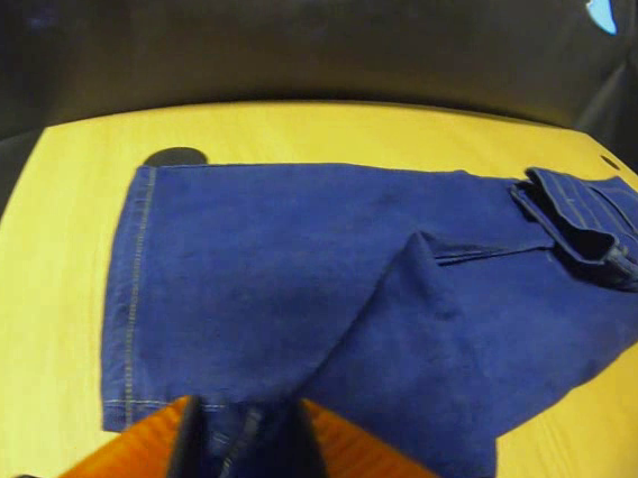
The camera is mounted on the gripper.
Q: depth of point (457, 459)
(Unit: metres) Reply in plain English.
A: From the lens, point (457, 459) is about 0.126 m away.
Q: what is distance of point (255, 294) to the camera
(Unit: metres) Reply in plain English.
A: From the lens, point (255, 294) is about 0.187 m away.
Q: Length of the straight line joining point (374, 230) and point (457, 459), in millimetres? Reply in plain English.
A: The real-world distance between point (374, 230) and point (457, 459) is approximately 164 mm.
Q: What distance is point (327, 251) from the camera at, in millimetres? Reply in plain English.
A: From where the picture was taken, point (327, 251) is about 216 mm away.
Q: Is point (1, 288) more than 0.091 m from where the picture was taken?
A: Yes
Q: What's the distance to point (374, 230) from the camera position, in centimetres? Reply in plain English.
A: The z-distance from the camera to point (374, 230) is 23.7 cm.
